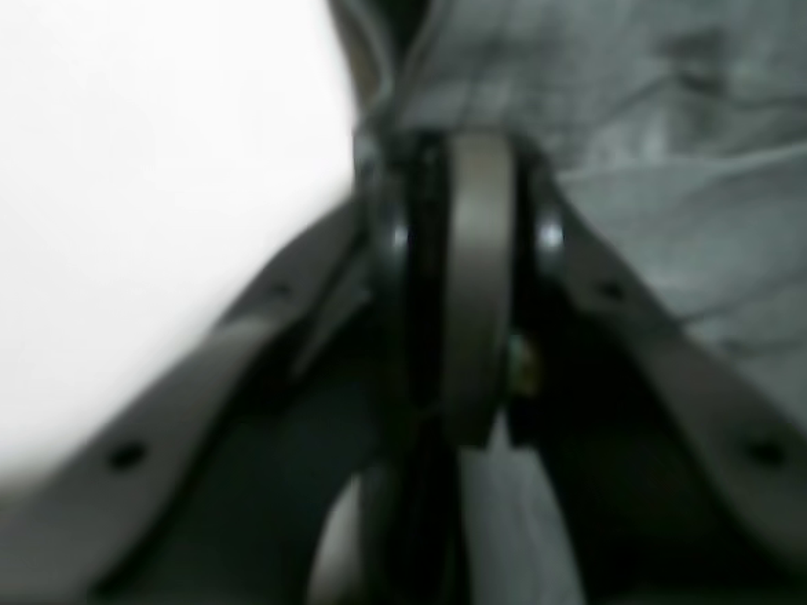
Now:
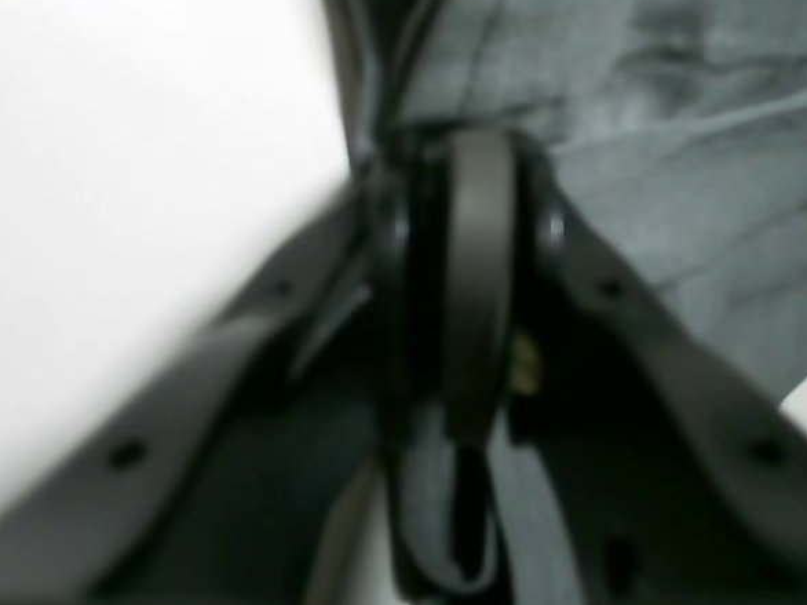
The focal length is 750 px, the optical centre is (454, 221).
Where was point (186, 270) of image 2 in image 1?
out of view
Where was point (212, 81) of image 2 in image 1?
out of view
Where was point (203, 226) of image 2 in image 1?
out of view
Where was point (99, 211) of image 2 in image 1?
out of view
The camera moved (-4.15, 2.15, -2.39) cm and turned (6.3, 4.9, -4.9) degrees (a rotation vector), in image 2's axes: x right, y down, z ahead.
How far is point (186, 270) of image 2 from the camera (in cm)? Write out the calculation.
Same point in image 1: out of view, so can't triangulate
Depth ≈ 11.2 cm
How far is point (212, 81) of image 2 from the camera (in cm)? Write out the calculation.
Same point in image 1: out of view, so can't triangulate
Depth ≈ 11.2 cm
